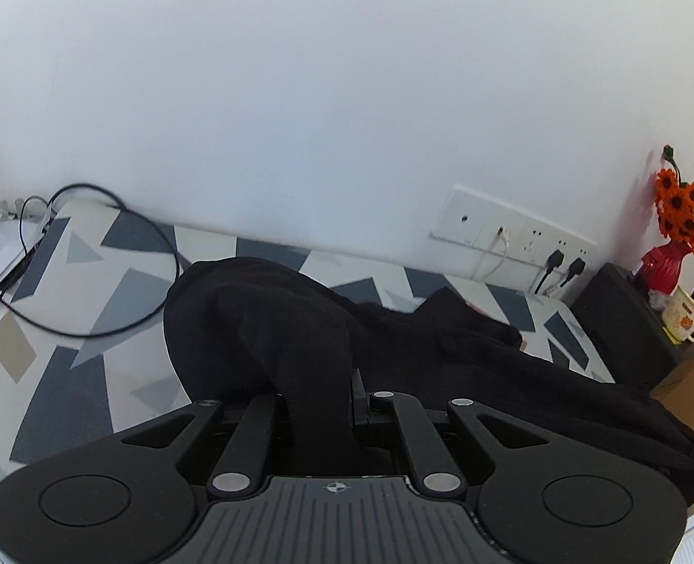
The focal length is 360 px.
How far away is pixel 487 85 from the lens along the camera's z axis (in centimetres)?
42.7

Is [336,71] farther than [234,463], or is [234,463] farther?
[336,71]

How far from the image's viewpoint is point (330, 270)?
51.5 cm

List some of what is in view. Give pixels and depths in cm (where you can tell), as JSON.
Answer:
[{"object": "patterned worktop", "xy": [68, 374], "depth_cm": 25.9}, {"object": "black garment", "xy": [431, 360]}, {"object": "wall sockets", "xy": [518, 236], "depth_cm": 60.2}]

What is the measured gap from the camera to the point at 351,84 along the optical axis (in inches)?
16.06

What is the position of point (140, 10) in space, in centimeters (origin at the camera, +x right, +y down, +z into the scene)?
(-24.1, -32.8, 28.6)

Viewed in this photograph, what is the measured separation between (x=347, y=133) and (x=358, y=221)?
0.447 ft

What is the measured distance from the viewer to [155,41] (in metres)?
0.319

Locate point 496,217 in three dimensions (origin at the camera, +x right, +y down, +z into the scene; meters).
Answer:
(0.252, -0.109, 0.569)

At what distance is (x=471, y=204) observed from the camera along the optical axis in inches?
21.55

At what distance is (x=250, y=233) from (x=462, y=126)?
0.342m

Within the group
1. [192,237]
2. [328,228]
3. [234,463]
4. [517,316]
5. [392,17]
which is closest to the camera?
[234,463]

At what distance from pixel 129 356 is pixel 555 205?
686 millimetres

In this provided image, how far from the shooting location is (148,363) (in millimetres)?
307

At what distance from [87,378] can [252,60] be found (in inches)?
15.40

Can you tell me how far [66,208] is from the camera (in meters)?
0.384

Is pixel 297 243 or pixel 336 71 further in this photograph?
pixel 297 243

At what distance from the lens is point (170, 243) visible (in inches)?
17.52
